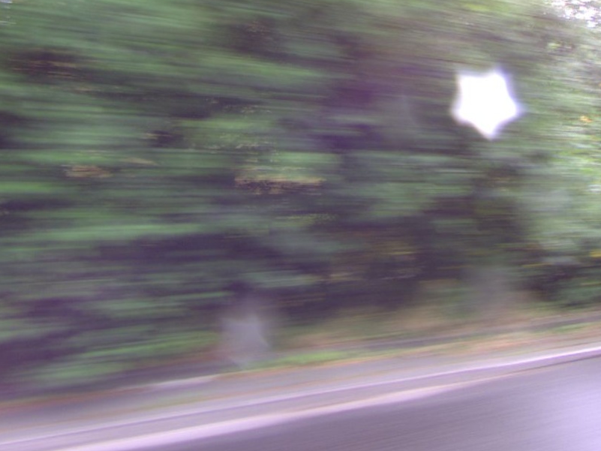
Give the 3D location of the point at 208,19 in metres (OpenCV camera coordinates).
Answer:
(-0.53, -1.15, 4.20)

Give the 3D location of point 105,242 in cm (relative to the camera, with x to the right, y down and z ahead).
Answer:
(-114, 9, 428)

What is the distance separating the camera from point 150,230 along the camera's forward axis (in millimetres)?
4152

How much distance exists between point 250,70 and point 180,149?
2.14 feet

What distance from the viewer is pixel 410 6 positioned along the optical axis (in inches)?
209

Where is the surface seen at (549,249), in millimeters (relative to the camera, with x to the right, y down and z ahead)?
(2441, 218, 7435)

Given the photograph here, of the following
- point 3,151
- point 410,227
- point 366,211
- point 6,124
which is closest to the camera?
point 3,151

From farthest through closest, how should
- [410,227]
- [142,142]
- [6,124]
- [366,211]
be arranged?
[410,227] → [366,211] → [6,124] → [142,142]

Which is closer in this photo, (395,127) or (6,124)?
(6,124)

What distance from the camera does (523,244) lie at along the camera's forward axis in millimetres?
8036

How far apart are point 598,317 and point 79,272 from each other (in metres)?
5.30

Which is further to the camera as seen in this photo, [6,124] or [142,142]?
[6,124]

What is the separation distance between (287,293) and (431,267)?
1.44m

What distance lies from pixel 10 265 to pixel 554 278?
5.68 meters

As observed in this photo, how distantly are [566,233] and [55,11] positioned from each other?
18.1ft

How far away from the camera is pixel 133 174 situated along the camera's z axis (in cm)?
437

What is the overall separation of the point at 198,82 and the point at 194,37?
0.90 feet

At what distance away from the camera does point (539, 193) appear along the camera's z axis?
6.44 m

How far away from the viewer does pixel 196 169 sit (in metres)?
4.56

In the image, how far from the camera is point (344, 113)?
5.05 metres

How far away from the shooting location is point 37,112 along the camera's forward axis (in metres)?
4.02

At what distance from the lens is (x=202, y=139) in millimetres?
4527

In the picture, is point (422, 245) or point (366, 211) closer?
point (366, 211)
